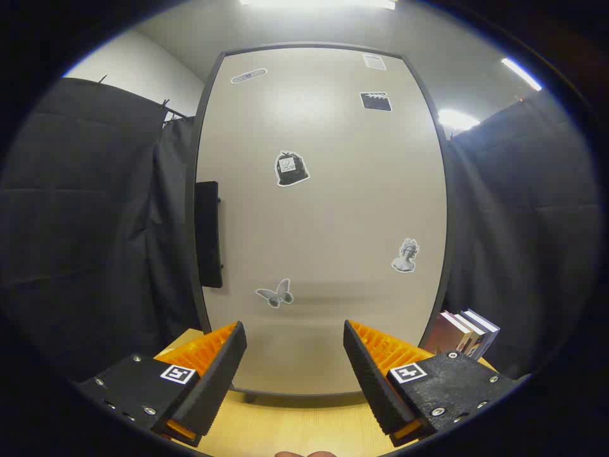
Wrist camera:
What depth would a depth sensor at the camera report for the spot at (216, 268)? Approximately 244 mm
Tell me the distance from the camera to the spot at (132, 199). Approximately 868 mm
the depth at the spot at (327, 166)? Approximately 255 mm
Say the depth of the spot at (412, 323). Approximately 261 mm
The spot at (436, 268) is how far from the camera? Approximately 253 mm
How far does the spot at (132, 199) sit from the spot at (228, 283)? Approximately 1089 mm
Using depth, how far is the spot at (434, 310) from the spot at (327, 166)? Approximately 293 mm
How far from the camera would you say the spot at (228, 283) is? Approximately 263 mm
